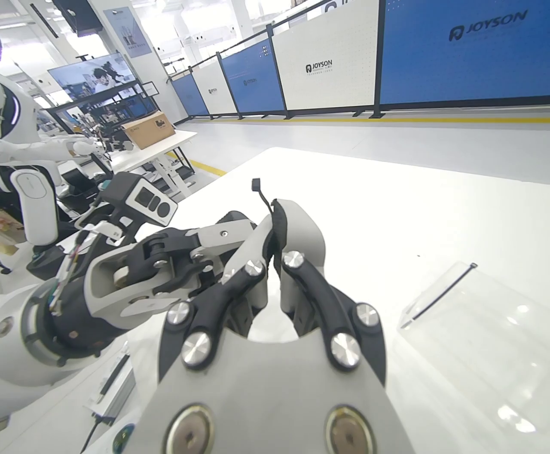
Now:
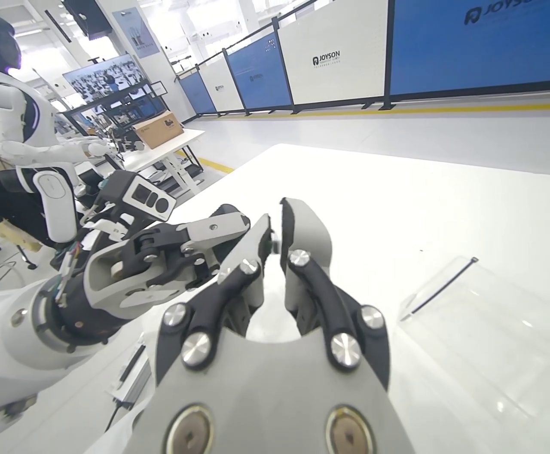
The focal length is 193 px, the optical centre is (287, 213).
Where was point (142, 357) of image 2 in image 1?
[125, 368]
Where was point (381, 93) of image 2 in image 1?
[372, 102]
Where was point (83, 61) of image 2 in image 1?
[70, 57]
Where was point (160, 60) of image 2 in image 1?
[152, 61]
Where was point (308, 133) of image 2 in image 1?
[301, 138]
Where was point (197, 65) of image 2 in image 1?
[190, 67]
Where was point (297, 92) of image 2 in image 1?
[291, 98]
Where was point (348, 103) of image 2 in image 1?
[339, 111]
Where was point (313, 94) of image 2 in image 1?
[306, 101]
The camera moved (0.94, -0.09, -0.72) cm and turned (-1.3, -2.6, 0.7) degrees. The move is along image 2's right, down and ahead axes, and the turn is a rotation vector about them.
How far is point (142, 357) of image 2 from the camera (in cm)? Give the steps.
In image 1: (125, 368)
Lens distortion: small
Without the rotation = (125, 368) rotated by (1.3, 2.6, -0.7) degrees = (144, 357)
Disparity in x = 144 - 142 = 2 px, too small to triangulate
Depth by eye ≈ 84.4 cm
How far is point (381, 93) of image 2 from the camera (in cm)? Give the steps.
In image 1: (372, 102)
Lens distortion: small
Without the rotation = (372, 102) rotated by (1.3, 2.6, -0.7) degrees = (382, 92)
Disparity in x = 382 - 381 = 1 px, too small to triangulate
Depth by eye ≈ 199.9 cm
